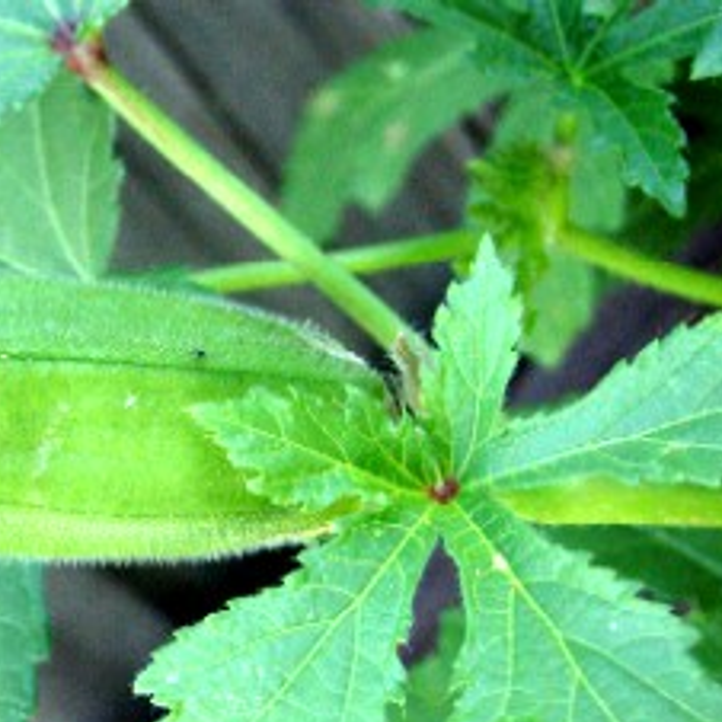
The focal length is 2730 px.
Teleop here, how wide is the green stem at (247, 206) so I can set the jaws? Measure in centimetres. 0.4 cm
